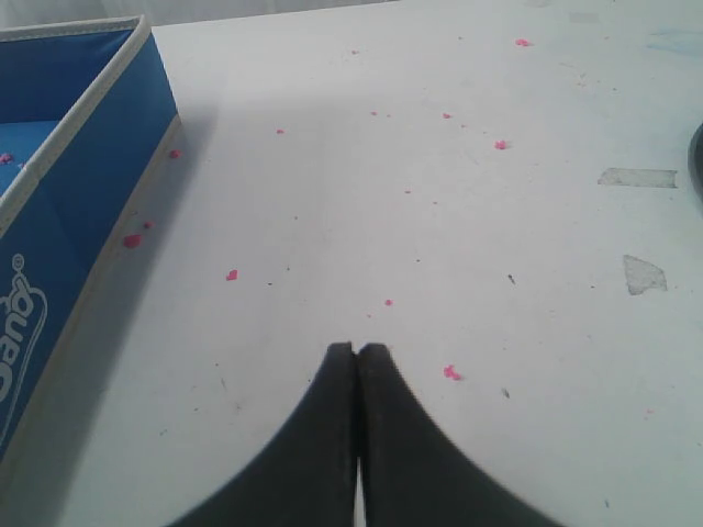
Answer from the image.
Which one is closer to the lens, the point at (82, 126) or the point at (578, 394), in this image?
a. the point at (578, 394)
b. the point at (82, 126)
a. the point at (578, 394)

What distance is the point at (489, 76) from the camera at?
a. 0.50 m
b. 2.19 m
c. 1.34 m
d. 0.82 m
a. 0.50 m

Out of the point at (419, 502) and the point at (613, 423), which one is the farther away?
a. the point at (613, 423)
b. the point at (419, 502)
a. the point at (613, 423)

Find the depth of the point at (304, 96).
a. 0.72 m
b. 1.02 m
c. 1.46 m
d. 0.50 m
d. 0.50 m

